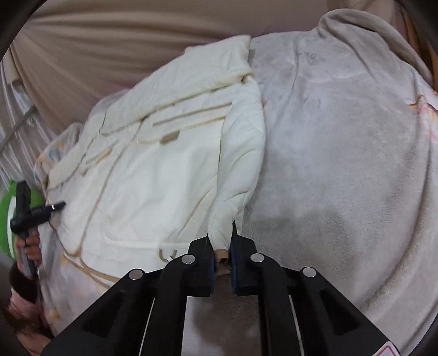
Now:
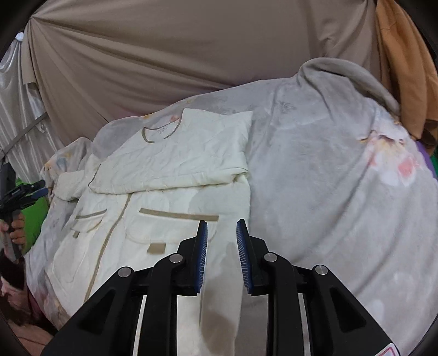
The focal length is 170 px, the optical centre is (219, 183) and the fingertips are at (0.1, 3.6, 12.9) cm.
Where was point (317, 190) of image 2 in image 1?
[387, 169]
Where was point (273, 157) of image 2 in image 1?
[314, 116]
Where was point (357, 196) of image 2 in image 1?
[434, 182]
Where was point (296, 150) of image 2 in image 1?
[343, 108]
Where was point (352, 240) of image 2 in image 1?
[436, 248]
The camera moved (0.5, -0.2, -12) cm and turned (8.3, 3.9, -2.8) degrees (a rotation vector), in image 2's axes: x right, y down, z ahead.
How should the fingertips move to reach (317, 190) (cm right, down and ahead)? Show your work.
Same point in image 1: (387, 169)
Lens distortion: too large to triangulate
Estimated depth: about 24.2 cm
Right of the camera: about 15.9 cm
Down from the camera: about 1.2 cm
From the fingertips = (right, down, depth) - fingertips = (15.9, 1.2, 24.2) - (0.1, 3.6, 12.9) = (15.8, -2.4, 11.3) cm
If I closed now, would that point be between the fingertips? no
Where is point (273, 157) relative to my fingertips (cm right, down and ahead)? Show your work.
Same point in image 1: (314, 116)
Lens distortion: too large to triangulate
Estimated depth: about 31.7 cm
Right of the camera: about 10.6 cm
Down from the camera: about -5.0 cm
From the fingertips = (right, down, depth) - fingertips = (10.6, -5.0, 31.7) - (0.1, 3.6, 12.9) = (10.5, -8.6, 18.8) cm
If I closed now, would that point be between the fingertips? no
